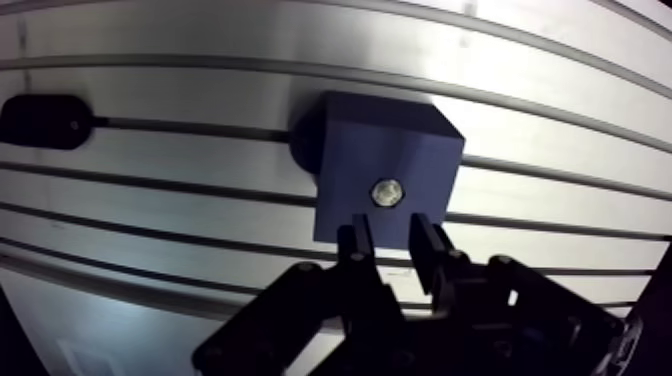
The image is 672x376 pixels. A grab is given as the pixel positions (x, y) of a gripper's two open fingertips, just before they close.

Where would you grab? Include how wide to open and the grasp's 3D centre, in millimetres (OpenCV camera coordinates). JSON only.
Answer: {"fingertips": [[353, 211], [372, 87]], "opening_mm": 82, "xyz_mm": [25, -23, 229]}

